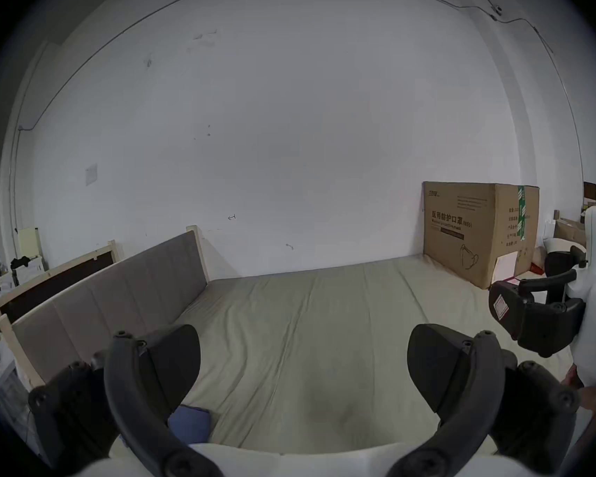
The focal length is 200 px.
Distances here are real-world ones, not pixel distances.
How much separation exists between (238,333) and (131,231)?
1239 mm

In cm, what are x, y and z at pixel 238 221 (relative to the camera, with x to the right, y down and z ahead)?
(-36.4, -10.2, 117.6)

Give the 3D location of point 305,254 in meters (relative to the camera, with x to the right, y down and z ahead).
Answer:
(0.044, 0.102, 1.223)

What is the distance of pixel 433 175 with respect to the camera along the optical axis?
1086mm

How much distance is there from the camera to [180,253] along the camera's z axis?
37.69 inches

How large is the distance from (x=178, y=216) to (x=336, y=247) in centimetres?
105.7

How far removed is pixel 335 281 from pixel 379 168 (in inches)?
28.50

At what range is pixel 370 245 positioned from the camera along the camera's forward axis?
3.974 ft

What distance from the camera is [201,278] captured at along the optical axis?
1.13 metres

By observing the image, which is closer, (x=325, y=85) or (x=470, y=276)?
(x=470, y=276)

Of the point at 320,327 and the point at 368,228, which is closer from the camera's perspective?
the point at 320,327

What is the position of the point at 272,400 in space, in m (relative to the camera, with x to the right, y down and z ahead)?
(-0.068, 0.412, 0.392)

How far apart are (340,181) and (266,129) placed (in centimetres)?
54.0

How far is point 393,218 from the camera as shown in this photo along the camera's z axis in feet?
3.84

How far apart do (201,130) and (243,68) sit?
493mm

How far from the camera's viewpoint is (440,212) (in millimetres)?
978

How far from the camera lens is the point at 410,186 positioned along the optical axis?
1116mm

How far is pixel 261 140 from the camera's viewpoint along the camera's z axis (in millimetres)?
1065

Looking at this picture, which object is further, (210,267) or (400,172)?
(210,267)

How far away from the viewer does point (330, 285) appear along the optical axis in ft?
3.23

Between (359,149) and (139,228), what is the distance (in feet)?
5.32
